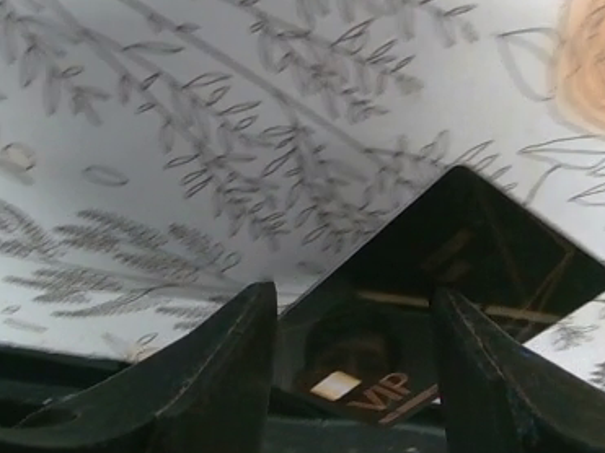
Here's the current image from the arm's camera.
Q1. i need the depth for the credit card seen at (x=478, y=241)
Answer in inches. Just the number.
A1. 5.4

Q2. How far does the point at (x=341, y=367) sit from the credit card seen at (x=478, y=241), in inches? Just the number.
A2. 2.2

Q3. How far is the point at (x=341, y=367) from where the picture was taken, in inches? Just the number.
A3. 6.7

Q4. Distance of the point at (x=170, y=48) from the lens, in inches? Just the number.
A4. 4.4

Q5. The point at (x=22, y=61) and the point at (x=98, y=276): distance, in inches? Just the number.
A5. 2.1

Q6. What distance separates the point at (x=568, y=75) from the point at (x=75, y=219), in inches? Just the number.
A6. 4.0

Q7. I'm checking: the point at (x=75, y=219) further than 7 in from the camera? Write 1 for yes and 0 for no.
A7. 0

